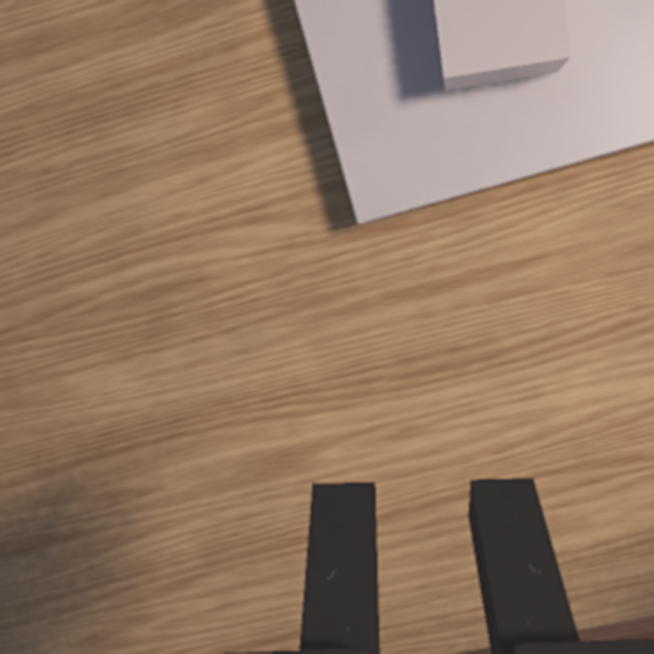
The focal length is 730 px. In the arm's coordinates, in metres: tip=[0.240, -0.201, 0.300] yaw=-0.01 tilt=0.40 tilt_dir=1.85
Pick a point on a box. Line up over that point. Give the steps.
Box: pixel (496, 123)
Spot straight below the gripper: (443, 302)
Offset right in the picture ~ 0.027 m
Offset up in the picture ~ 0.092 m
Picture right, in the arm's axes = (cos(yaw), sin(yaw)) = (cos(-0.01), sin(-0.01)) = (1.000, -0.010)
Picture up, in the arm's axes = (-sin(yaw), cos(yaw)) = (0.010, 1.000)
Move = offset right * picture right + offset up * picture up = 0.027 * (1.000, -0.010) + 0.092 * (0.010, 1.000) = (0.028, 0.092) m
New position = tip + move = (0.240, -0.201) + (0.028, 0.092) = (0.268, -0.109) m
Length of the move = sqrt(0.028**2 + 0.092**2) = 0.096 m
Lined up before the move (within 0.02 m)? 0.096 >= 0.02, so no
